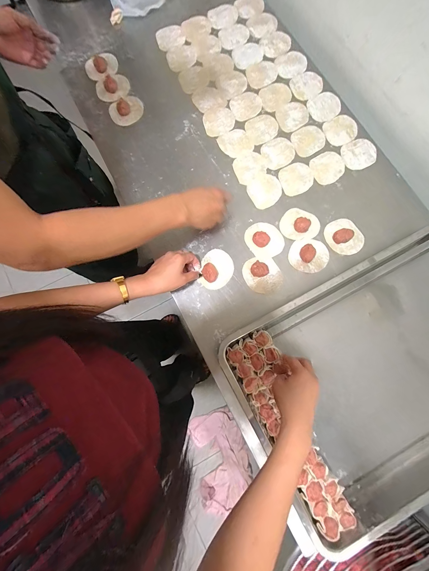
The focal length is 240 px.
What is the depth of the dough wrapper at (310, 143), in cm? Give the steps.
Endpoints: (294, 149), (322, 132)
Physical span ≈ 8.0 cm
Span in pixels = √((322 - 294)² + (149 - 132)²) = 33 px
Depth = focal length · physical span / span in pixels = 240 · 8.0 / 33 = 58.2 cm
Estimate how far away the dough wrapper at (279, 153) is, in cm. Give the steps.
Endpoints: (264, 160), (293, 146)
Physical span ≈ 7.7 cm
Span in pixels = √((293 - 264)² + (160 - 146)²) = 32 px
Depth = focal length · physical span / span in pixels = 240 · 7.7 / 32 = 57.8 cm
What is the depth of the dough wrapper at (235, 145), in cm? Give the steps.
Endpoints: (221, 150), (248, 137)
Physical span ≈ 7.4 cm
Span in pixels = √((248 - 221)² + (150 - 137)²) = 30 px
Depth = focal length · physical span / span in pixels = 240 · 7.4 / 30 = 59.2 cm
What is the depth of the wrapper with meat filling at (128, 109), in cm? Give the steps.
Endpoints: (108, 110), (144, 110)
Physical span ≈ 9.0 cm
Span in pixels = 144 - 108 = 36 px
Depth = focal length · physical span / span in pixels = 240 · 9.0 / 36 = 60.0 cm
